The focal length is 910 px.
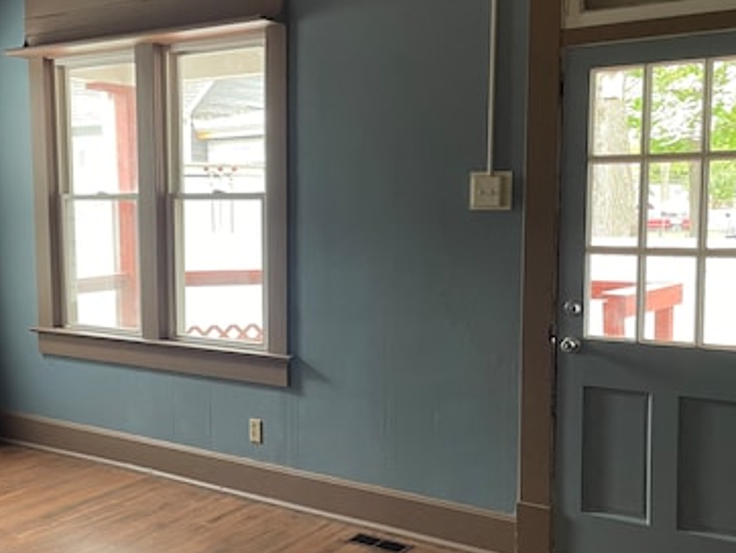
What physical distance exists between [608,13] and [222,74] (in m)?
1.83

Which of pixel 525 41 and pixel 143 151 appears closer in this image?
pixel 525 41

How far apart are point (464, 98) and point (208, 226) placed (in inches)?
58.0

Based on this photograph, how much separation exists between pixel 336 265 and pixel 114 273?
1.45m

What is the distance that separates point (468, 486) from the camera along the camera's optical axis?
12.1 ft

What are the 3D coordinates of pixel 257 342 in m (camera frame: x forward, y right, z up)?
(4.31, -0.53, -0.31)

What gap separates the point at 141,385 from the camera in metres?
4.60

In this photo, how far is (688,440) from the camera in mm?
3261

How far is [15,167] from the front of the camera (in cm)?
497

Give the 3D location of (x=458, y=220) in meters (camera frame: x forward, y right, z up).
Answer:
(3.62, 0.35, 0.22)

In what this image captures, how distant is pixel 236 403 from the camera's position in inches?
169

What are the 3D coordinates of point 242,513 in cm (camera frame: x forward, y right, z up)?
(404, -56, -106)

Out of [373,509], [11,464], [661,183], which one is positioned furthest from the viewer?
[11,464]

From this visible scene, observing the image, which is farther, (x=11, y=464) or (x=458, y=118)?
(x=11, y=464)

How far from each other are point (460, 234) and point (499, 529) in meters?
1.16

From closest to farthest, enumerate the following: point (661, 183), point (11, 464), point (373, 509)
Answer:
point (661, 183), point (373, 509), point (11, 464)

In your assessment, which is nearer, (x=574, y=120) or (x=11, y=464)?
(x=574, y=120)

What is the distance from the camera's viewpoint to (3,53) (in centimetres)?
490

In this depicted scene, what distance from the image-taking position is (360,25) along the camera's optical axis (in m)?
3.79

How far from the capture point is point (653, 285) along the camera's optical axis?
3293mm

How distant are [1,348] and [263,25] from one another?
256 cm

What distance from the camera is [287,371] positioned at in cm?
410

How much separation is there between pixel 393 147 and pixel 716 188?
1.22 m
